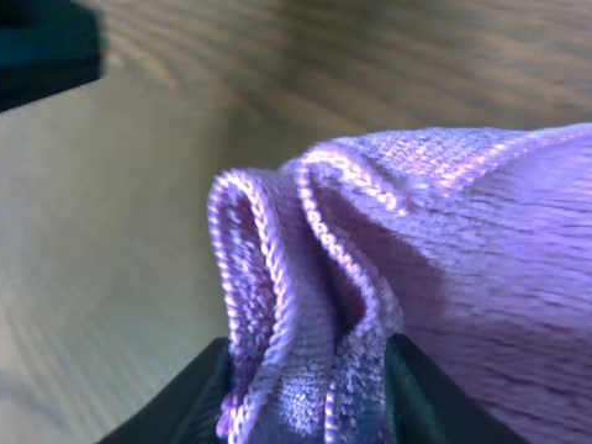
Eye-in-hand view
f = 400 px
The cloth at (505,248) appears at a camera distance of 4.9 inches.
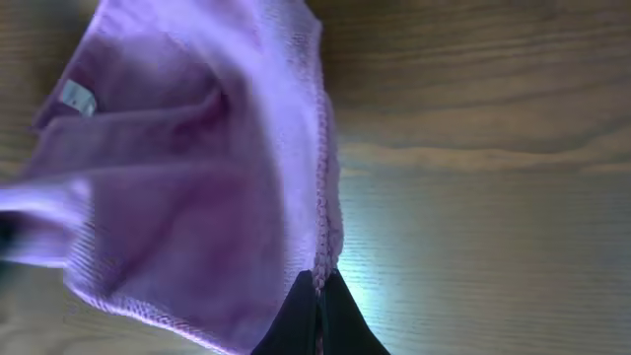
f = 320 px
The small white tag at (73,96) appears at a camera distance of 10.7 inches.
